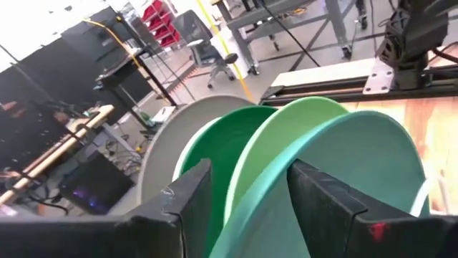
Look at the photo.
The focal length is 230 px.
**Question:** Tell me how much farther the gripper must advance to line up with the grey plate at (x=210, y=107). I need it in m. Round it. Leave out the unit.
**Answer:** 0.22

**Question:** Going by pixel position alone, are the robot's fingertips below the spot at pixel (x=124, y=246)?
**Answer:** no

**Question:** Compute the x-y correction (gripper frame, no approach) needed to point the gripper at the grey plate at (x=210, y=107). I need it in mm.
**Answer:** 39 left, then 24 down

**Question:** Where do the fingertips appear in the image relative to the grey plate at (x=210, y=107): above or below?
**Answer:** below

